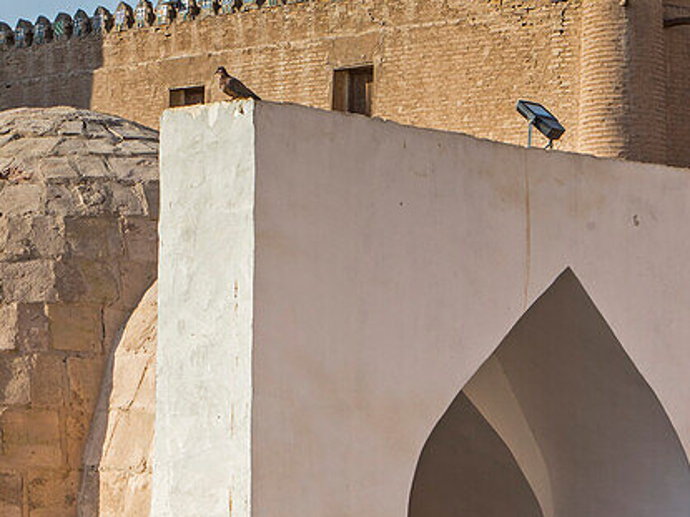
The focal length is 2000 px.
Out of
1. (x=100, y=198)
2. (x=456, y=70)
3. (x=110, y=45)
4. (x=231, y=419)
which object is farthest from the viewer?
(x=110, y=45)

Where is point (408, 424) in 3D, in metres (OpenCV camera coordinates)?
(0.24, 0.63, 7.65)

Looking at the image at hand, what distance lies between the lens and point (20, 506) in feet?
32.2

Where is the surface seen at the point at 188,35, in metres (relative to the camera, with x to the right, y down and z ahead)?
(-2.09, -2.98, 26.71)

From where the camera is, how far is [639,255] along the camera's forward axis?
28.5ft

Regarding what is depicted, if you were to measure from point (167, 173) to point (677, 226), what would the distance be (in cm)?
264

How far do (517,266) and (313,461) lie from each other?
135 centimetres

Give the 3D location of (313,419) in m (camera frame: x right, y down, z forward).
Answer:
(-0.11, 0.58, 7.28)

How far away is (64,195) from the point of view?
35.4ft

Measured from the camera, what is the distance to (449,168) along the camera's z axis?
7.80 m

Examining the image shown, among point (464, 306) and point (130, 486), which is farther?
point (130, 486)

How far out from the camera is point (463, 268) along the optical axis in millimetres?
7866

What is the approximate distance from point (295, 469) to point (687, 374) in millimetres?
2388

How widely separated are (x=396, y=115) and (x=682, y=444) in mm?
15468

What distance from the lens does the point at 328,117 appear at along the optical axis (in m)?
7.35

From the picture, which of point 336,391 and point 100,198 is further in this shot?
point 100,198

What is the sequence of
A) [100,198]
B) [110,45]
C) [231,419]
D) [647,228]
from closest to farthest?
[231,419] < [647,228] < [100,198] < [110,45]

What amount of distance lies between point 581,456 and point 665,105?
1221 centimetres

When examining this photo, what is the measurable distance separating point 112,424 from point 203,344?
2.85 m

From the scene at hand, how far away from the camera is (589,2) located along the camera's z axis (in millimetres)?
20305

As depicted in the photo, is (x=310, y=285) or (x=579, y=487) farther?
(x=579, y=487)

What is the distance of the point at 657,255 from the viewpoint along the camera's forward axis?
878cm

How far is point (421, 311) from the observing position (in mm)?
7687
